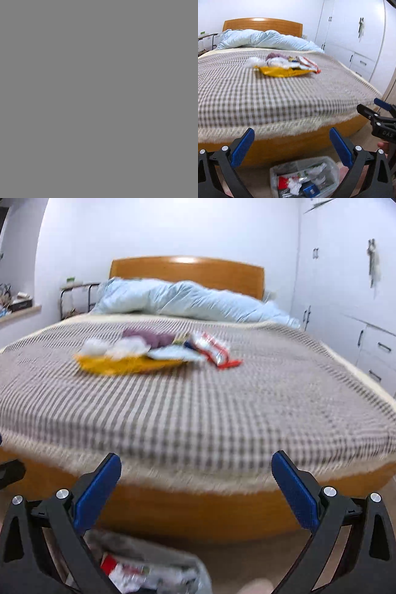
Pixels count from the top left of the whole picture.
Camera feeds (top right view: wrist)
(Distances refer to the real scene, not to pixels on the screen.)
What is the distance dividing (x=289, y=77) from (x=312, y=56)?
0.724m

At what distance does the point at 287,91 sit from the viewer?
0.228 metres

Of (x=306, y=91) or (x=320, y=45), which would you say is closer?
(x=306, y=91)

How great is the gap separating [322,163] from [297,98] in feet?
1.157

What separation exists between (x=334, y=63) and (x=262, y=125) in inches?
37.40

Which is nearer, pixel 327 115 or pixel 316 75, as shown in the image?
pixel 327 115

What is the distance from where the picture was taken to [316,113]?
22.0 cm

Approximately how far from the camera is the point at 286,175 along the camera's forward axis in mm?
333

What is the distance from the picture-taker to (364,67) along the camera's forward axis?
106.8 cm

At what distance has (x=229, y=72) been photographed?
9.53 inches

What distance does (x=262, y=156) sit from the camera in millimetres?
243

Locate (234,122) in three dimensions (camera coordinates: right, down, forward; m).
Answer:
(-0.122, 0.046, 0.150)

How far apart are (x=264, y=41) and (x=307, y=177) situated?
121.7 centimetres

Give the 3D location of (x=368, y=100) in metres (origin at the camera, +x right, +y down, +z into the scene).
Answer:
(0.346, 0.003, 0.358)

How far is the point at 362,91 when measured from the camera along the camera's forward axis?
1.340 feet

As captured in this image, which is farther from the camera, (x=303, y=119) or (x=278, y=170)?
(x=278, y=170)

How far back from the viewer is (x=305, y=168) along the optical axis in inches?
14.64

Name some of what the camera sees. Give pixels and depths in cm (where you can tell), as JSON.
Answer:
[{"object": "yellow packet", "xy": [283, 72], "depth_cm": 28.4}, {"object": "small side table", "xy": [206, 37]}, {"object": "wooden headboard", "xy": [262, 25], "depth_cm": 139.3}, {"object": "checked bedspread", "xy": [247, 94], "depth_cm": 18.5}, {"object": "light blue duvet", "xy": [265, 39], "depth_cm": 84.7}]
